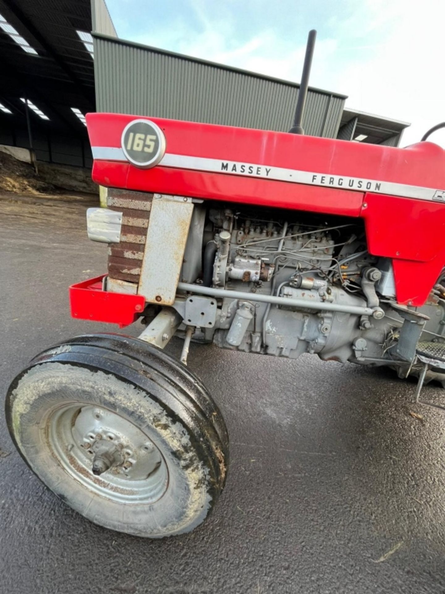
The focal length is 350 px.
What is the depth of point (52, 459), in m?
1.180
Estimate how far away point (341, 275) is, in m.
1.545
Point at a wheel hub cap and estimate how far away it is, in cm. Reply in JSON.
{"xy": [107, 452], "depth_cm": 110.3}
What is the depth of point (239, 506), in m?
1.308
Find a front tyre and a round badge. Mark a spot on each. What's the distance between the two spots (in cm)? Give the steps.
Front tyre: pixel (120, 434), depth ~ 113.2 cm
Round badge: pixel (143, 143), depth ~ 124.8 cm
Offset across the image ~ 100.6 cm
Depth offset = 124.8 - 113.2 = 11.6 cm
Straight-line distance = sqrt(offset across the image**2 + depth offset**2) = sqrt(100.6**2 + 11.6**2) = 101.3 cm
